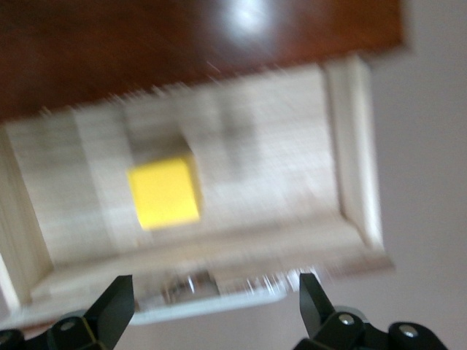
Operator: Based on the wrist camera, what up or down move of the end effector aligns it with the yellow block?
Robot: Up 38 millimeters.
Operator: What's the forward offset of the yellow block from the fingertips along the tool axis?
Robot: 106 millimeters.
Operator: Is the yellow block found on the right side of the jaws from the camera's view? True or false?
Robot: False.
